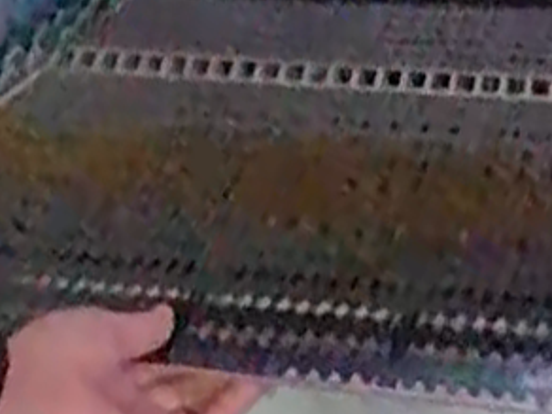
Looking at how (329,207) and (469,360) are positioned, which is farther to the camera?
(329,207)

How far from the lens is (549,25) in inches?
44.32

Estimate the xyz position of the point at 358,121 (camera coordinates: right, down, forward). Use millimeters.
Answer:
(62, -64, 980)

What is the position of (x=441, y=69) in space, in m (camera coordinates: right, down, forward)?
(0.134, -0.112, 1.057)

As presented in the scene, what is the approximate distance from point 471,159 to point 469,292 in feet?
0.645

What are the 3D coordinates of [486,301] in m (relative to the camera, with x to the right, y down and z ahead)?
(0.118, 0.053, 0.729)

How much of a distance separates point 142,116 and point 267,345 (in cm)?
36.5

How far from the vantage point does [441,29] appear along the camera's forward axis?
43.52 inches

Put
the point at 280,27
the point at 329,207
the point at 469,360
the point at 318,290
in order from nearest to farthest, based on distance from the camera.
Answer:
the point at 469,360 < the point at 318,290 < the point at 329,207 < the point at 280,27

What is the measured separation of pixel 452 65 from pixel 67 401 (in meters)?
0.546

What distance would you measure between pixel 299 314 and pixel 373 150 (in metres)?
0.255

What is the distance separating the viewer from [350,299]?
747 millimetres

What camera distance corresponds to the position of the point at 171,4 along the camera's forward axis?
1253 mm

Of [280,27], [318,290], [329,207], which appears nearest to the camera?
[318,290]

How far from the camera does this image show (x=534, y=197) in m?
0.878

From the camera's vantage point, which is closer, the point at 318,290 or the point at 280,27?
the point at 318,290

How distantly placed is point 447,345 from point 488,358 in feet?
0.087

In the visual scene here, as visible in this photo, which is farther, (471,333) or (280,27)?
(280,27)

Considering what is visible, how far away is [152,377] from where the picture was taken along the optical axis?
67.4 centimetres

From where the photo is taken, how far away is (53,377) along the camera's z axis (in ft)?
2.030

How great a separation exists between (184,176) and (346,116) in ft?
0.460

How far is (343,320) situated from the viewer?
2.384 ft

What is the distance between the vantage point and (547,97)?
3.210ft
